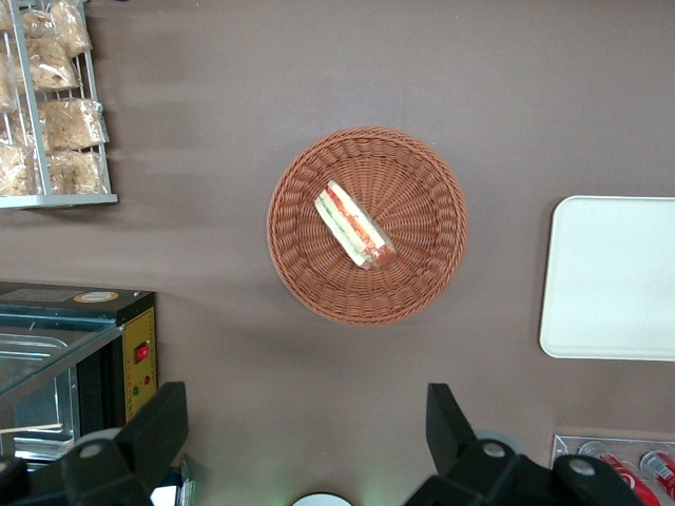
The photo places the sandwich @ (353, 227) at a depth of 551 mm.
The spot at (271, 348) sits 696 mm from the camera.
From the lens, the round reddish-brown basket @ (422, 211) is about 632 mm away.
The camera is separated from the cream tray @ (611, 279) by 652 mm.
From the round reddish-brown basket @ (422, 211) to the sandwich @ (353, 227) it is 139 mm.
The direct distance between the spot at (436, 287) and the spot at (413, 115) works out to 263 mm.
A string stretched from the spot at (555, 78) to the cream tray @ (611, 279) would measure 327 mm.
